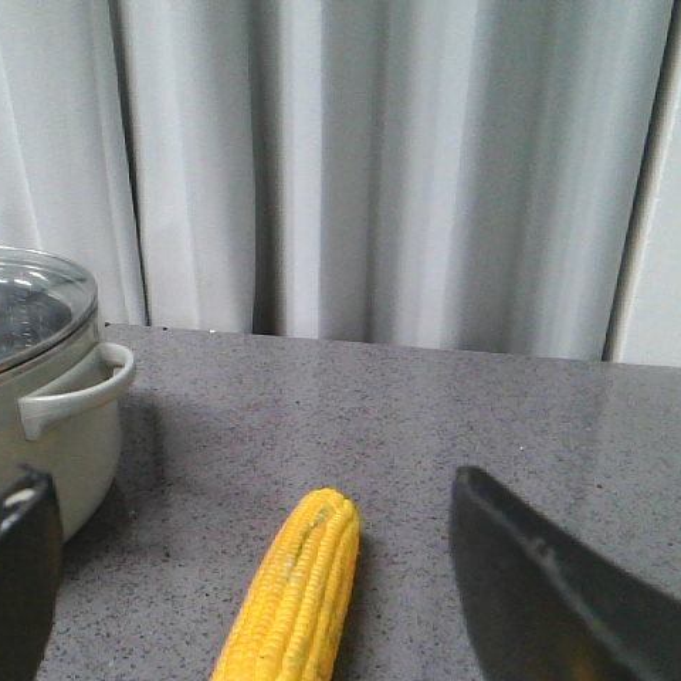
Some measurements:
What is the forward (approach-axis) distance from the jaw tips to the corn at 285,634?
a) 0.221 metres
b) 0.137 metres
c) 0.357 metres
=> b
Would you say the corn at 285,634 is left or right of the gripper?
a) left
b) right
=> b
